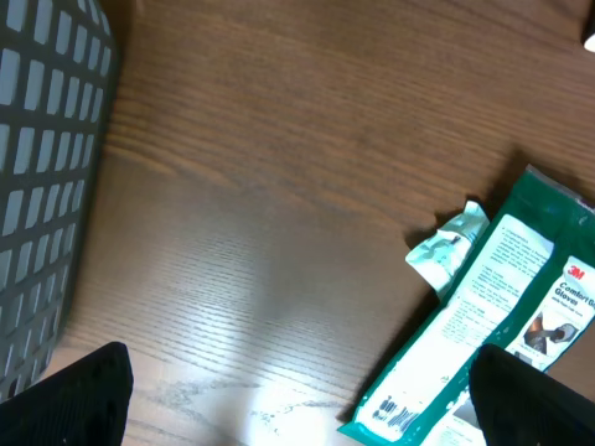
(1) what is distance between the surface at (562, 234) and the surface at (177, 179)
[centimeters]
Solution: 33.9 centimeters
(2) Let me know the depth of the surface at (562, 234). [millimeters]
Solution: 339 millimeters
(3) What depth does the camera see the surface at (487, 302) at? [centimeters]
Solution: 34.6 centimeters
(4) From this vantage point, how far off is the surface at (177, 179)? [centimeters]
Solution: 36.8 centimeters
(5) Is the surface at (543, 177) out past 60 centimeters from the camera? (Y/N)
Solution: N
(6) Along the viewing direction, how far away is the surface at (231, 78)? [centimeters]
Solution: 35.6 centimeters
